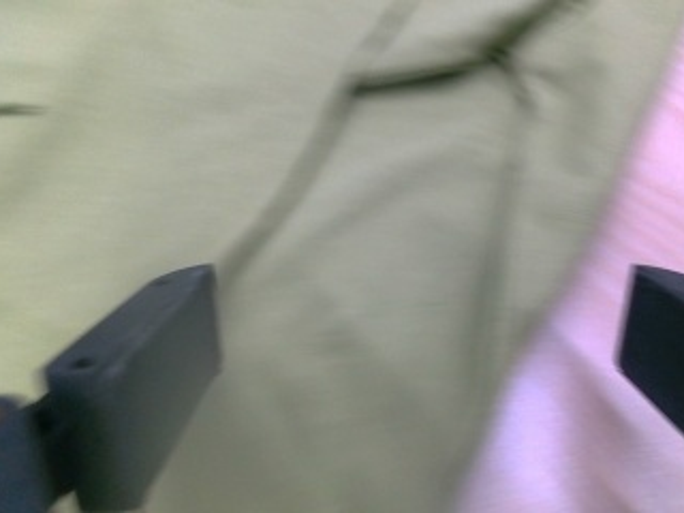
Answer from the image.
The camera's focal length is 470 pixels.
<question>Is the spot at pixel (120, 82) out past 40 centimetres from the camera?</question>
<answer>No.</answer>
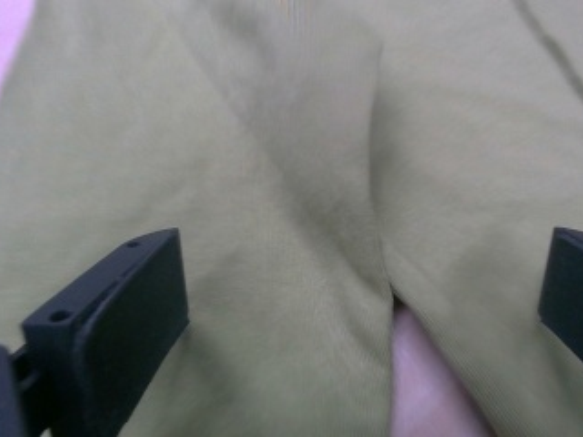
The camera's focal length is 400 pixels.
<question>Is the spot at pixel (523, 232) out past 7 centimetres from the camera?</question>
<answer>Yes.</answer>
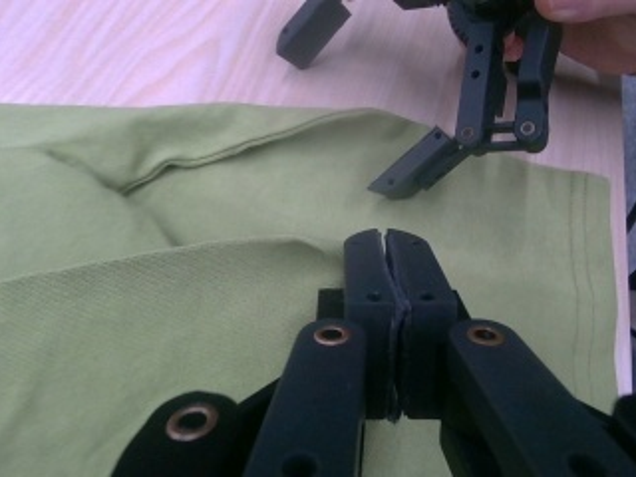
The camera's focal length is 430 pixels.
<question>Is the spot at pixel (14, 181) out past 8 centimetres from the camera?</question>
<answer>Yes.</answer>
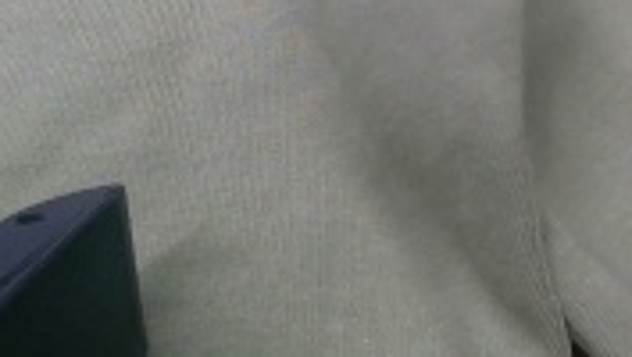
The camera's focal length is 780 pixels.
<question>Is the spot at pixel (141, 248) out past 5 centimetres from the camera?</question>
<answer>Yes.</answer>
